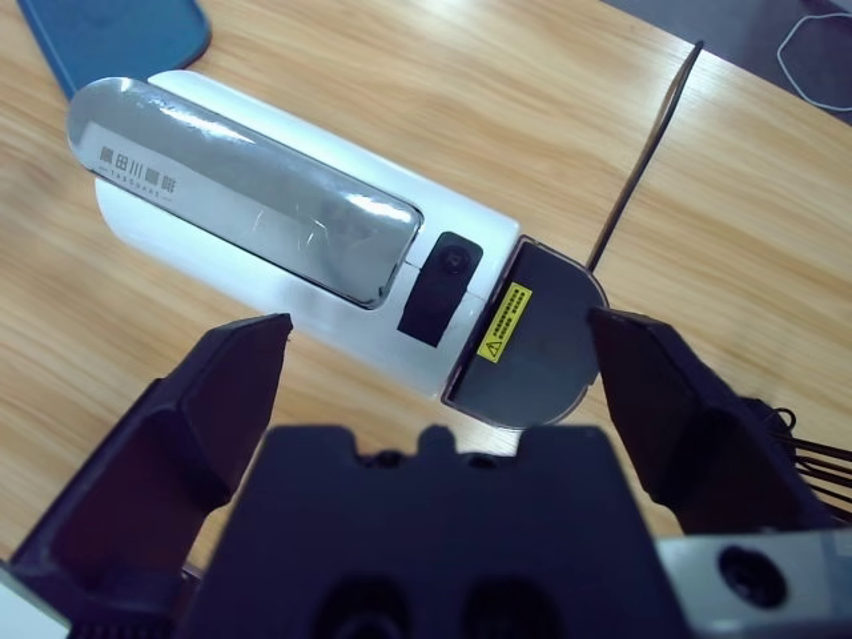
Input: Can I get the width of the black button (mm)?
Output: 20
Input: How long is the black button at its longest point (mm)?
Output: 48
Input: What is the distance between the camera and the black button (mm)?
Output: 168
